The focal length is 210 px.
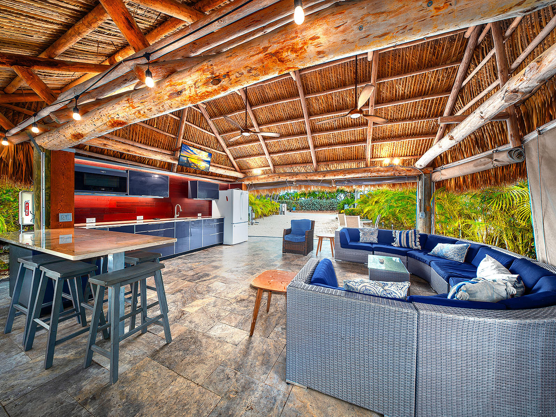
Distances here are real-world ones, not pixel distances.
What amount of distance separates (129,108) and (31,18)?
112 cm

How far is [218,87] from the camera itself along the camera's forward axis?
216 cm

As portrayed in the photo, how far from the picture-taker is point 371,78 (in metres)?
4.96

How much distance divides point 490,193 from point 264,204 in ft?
44.4

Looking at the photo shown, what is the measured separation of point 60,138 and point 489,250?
6.95 m

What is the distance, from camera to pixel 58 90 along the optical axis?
12.3 ft

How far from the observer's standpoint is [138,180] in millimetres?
5655

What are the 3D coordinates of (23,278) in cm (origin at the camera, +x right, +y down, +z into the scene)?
(-299, 83, 262)

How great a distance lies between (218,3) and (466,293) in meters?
3.89

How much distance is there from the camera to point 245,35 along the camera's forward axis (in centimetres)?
242

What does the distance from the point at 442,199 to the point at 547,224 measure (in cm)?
395

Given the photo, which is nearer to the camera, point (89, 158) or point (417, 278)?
point (417, 278)

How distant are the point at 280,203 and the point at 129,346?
60.2 ft

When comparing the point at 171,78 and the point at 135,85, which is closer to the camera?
the point at 171,78

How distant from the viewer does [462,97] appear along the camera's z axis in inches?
181

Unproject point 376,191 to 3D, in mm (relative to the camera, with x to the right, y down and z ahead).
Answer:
(4815, -807, 9750)

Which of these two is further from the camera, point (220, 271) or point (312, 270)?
point (220, 271)

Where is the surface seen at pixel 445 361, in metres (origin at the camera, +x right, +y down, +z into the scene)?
(1.04, 0.94, 1.22)

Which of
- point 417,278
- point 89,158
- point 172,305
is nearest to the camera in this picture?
point 172,305

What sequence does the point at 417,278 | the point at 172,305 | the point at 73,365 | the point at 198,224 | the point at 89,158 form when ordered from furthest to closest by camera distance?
the point at 198,224 > the point at 89,158 > the point at 417,278 > the point at 172,305 > the point at 73,365

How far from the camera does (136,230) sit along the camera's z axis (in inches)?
201

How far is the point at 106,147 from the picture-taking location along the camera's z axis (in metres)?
4.97

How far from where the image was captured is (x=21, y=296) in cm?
281
